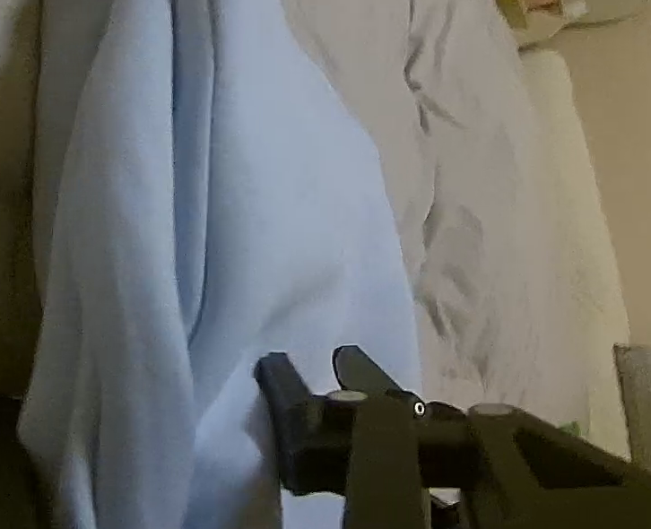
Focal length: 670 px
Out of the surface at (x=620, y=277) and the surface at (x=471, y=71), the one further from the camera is the surface at (x=620, y=277).
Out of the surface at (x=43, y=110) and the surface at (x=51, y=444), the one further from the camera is the surface at (x=43, y=110).
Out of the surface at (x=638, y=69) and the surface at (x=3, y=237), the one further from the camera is the surface at (x=638, y=69).
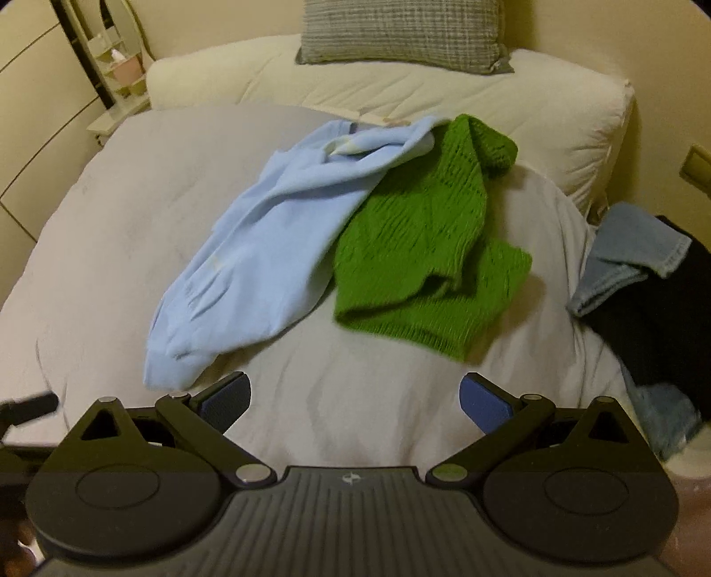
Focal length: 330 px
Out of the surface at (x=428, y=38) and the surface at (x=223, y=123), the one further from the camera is the surface at (x=223, y=123).
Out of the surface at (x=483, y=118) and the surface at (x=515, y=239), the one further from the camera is the surface at (x=483, y=118).
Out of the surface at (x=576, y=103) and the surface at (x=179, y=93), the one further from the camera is the surface at (x=179, y=93).
